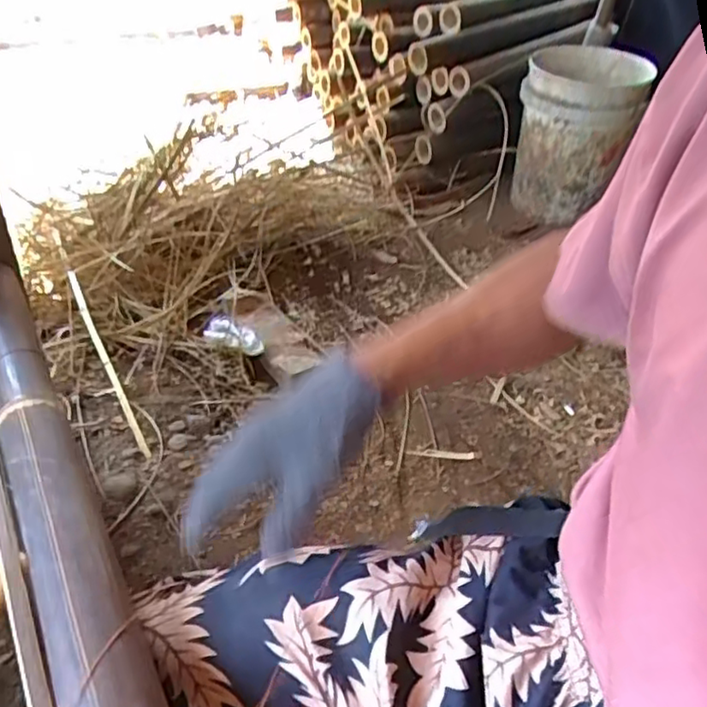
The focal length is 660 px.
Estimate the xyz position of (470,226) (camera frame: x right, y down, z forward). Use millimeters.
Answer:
(298, -324, 1675)

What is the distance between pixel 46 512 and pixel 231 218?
1.039m

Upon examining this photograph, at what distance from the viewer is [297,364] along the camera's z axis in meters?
1.162

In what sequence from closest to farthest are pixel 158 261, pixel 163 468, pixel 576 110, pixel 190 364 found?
1. pixel 163 468
2. pixel 190 364
3. pixel 158 261
4. pixel 576 110

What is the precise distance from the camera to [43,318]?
1.200 m

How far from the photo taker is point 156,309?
129.2 centimetres

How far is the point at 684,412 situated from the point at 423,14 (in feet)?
5.742

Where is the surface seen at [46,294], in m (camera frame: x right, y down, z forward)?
(-0.597, -0.114, 1.281)

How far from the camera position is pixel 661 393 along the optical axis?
31.8 cm

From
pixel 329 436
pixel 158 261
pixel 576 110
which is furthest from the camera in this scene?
pixel 576 110

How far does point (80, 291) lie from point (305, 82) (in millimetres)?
1666

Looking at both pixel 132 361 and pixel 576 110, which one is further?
pixel 576 110

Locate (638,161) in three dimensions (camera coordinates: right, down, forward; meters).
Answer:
(0.148, -0.099, 0.340)

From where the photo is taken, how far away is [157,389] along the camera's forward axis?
3.818ft

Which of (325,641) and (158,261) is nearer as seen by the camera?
(325,641)

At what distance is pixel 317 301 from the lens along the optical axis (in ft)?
4.727

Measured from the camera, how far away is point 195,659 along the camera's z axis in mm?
502

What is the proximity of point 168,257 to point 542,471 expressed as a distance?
0.877m

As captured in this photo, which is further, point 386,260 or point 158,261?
point 386,260

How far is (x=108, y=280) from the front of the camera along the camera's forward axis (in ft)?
4.307

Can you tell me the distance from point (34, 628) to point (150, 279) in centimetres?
97.0

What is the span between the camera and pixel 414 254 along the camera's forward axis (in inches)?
63.25

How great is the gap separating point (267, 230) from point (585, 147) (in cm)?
78.5
